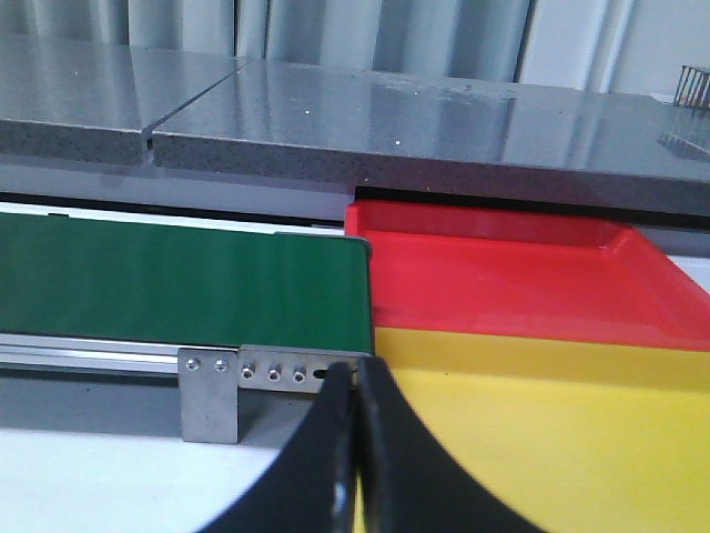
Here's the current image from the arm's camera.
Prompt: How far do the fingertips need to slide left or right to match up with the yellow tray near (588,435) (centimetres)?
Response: 15.0 centimetres right

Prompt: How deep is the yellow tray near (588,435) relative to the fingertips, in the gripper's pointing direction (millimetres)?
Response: 199 millimetres

